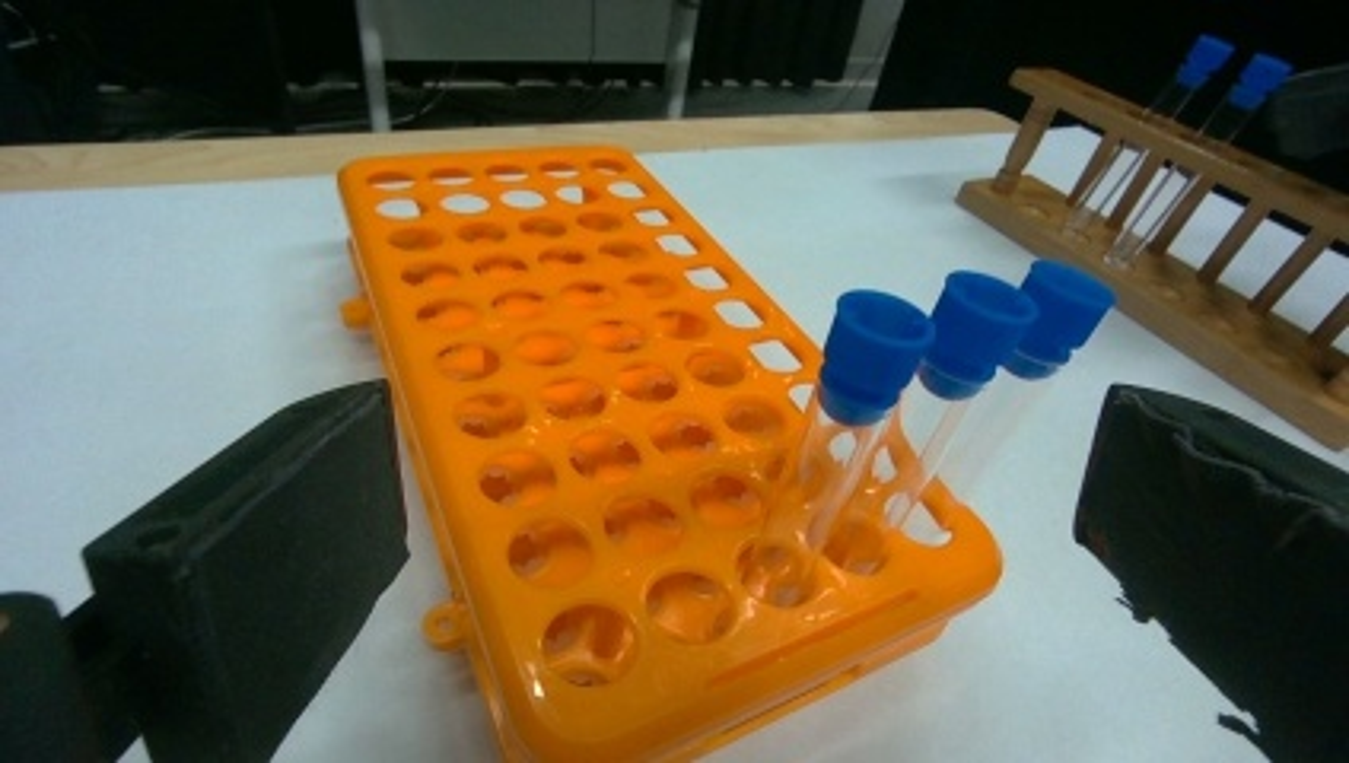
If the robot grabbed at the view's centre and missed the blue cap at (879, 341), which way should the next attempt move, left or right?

right

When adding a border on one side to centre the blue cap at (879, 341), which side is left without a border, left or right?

left

